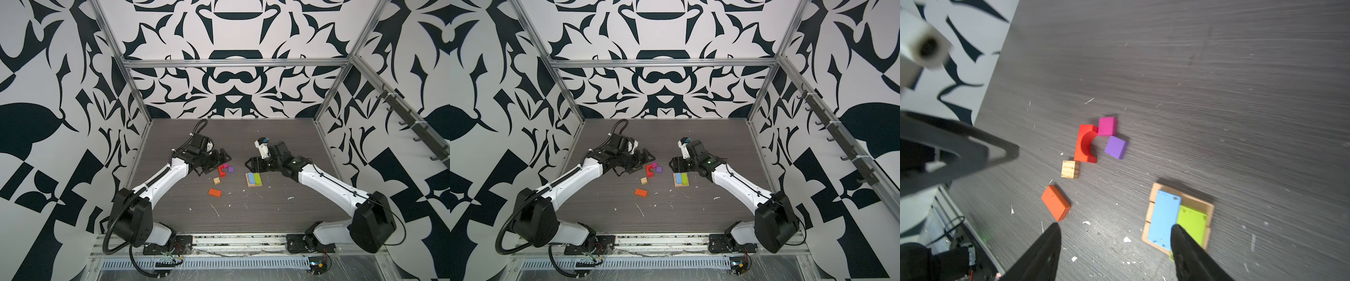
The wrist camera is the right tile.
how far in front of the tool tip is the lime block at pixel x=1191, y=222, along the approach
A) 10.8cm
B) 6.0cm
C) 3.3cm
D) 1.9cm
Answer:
B) 6.0cm
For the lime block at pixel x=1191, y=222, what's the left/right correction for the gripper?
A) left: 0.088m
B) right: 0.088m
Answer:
B) right: 0.088m
